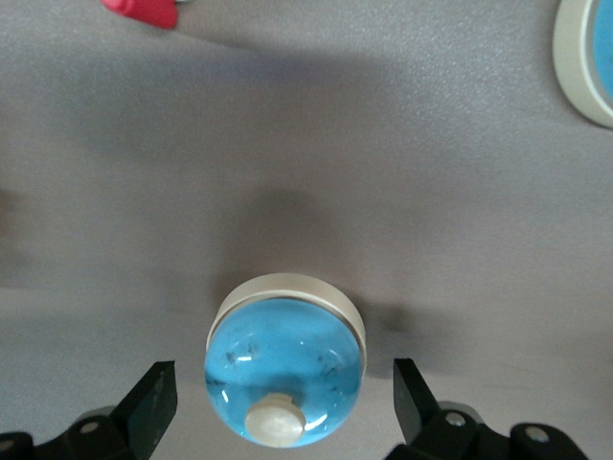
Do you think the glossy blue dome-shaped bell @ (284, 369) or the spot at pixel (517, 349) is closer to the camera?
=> glossy blue dome-shaped bell @ (284, 369)
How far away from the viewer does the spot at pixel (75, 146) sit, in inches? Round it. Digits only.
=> 5
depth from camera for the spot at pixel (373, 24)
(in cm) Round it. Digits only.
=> 11
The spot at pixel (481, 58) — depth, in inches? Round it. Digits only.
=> 4
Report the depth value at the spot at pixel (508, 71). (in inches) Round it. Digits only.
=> 4
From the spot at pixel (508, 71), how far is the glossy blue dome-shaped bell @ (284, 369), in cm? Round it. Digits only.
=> 12
